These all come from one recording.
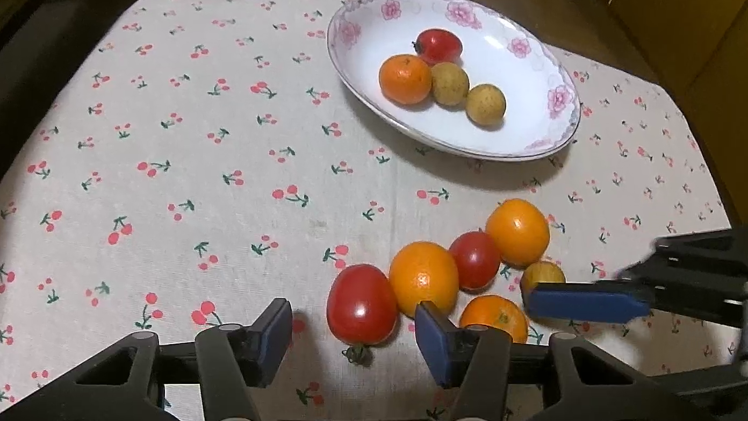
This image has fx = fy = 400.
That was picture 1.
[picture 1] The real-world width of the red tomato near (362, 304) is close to 31 millimetres.
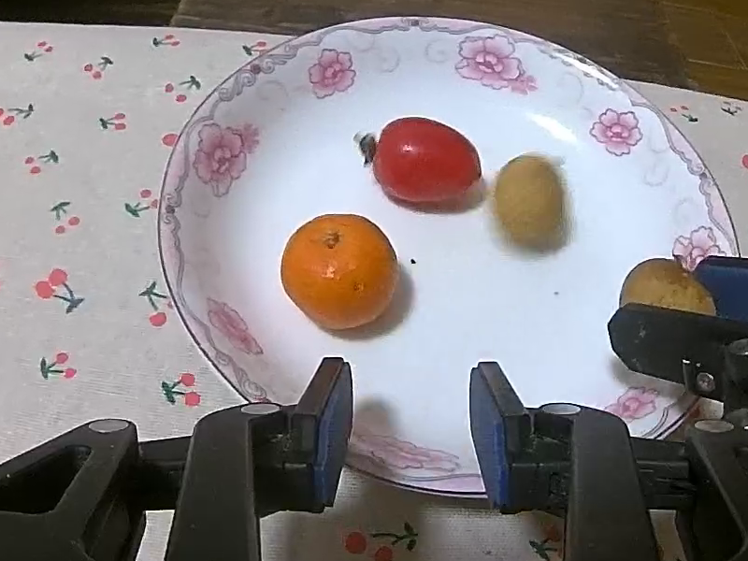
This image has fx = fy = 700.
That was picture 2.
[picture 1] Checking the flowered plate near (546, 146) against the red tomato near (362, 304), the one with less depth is the red tomato.
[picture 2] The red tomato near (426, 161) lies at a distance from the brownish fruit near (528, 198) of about 36 millimetres.
